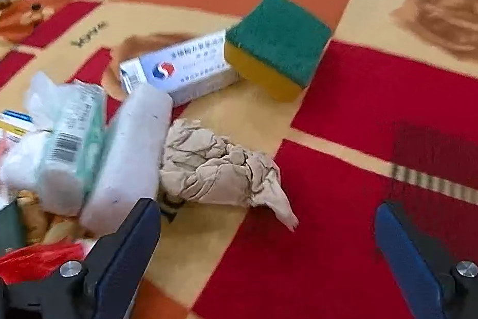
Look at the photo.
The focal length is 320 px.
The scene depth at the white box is 10 inches.
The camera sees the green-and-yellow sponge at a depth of 9 inches.
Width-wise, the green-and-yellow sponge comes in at 3 inches.
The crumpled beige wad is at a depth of 6 inches.
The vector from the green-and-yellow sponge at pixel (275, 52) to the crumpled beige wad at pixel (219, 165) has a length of 4 inches.
